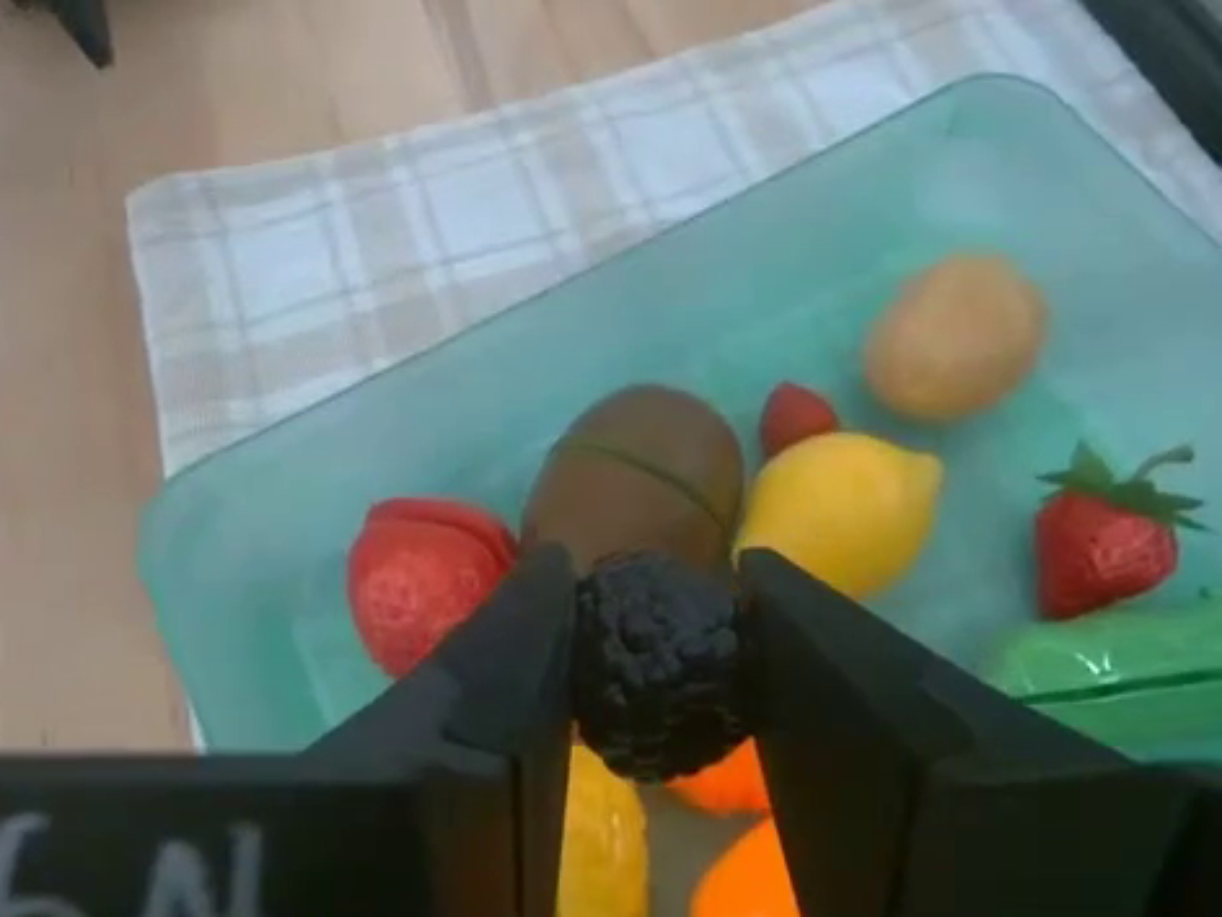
Scanning the image right to left, which of the orange at (746, 894) or the produce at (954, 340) would the arm reach last?
Answer: the orange
The produce would end up on which side, left or right, if the picture were turned through 360°?
Answer: right
Suppose the gripper picks items starting from the bottom of the frame and working up. Which of the produce or the orange at (746, 894) does it pick first?
Answer: the orange
In OpenGL-style texture coordinates with v = 0 at the bottom of the image, which has the greater v, the produce or the orange at (746, 894)?
Answer: the produce
